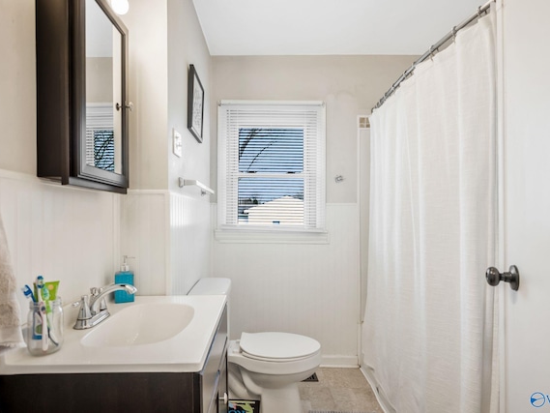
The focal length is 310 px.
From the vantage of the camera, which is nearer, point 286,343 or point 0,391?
point 0,391

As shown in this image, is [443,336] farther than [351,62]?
No

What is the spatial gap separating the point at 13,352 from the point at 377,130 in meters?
2.13

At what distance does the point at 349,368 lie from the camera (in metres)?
2.41

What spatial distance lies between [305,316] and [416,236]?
1220 millimetres

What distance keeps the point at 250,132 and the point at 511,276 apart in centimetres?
199

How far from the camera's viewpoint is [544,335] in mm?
852

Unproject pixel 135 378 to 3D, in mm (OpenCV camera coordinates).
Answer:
(-326, 404, 743)

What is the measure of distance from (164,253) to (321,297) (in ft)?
4.75

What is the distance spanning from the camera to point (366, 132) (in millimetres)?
2463

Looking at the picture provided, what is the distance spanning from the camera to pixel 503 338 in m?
1.03

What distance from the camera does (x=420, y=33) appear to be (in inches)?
86.1

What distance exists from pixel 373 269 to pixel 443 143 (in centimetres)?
113

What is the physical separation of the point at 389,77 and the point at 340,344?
213cm

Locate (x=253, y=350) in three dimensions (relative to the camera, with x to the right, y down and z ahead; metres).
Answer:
(-0.12, 0.80, 1.75)

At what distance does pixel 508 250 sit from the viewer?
1.01 m

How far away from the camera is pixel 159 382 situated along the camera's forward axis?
75cm

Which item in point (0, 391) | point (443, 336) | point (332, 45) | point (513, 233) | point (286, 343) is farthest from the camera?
point (332, 45)

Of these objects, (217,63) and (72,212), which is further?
(217,63)

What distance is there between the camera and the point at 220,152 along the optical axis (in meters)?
2.49

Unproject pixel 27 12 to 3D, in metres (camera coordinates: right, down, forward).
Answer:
(-0.68, -0.53, 0.87)

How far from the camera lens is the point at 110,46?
3.93 ft

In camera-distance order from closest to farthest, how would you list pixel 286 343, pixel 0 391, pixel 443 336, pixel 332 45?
pixel 0 391 < pixel 443 336 < pixel 286 343 < pixel 332 45
